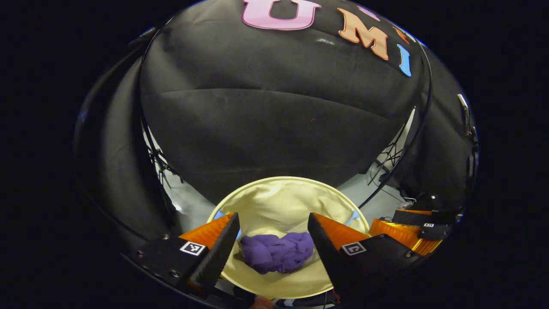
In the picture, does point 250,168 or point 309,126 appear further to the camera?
point 250,168

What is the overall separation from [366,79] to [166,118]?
0.779 meters

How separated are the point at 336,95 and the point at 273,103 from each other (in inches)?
9.58

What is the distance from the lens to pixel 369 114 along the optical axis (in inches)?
18.77

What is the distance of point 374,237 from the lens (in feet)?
0.208

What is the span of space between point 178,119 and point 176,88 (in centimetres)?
12.1

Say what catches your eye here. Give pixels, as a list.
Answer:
- round cream laundry hamper (282, 201)
- crumpled purple garment (276, 252)

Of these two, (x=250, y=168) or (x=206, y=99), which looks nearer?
(x=206, y=99)

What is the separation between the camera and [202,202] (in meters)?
0.680

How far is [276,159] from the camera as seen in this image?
0.567 metres

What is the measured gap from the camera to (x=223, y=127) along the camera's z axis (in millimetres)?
432

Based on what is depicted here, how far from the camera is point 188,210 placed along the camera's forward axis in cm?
61.4

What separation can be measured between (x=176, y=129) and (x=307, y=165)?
0.575m

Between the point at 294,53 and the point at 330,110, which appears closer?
the point at 294,53

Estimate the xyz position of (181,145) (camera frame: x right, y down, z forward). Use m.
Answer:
(-0.352, -0.047, 0.432)

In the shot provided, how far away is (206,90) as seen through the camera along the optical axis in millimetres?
342

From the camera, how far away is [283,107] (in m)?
0.433

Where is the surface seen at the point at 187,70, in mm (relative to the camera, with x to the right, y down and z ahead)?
(-267, -303, 274)
